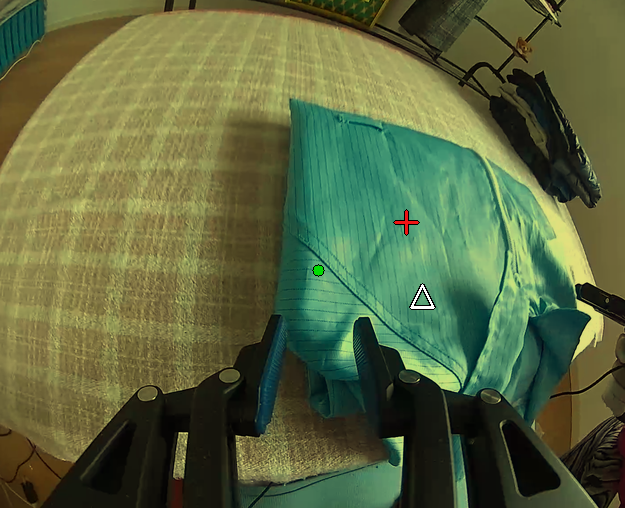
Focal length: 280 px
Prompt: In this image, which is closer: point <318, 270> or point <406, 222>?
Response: Point <318, 270>

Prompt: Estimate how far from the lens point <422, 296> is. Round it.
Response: 15 cm

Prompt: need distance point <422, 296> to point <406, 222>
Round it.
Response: 5 cm

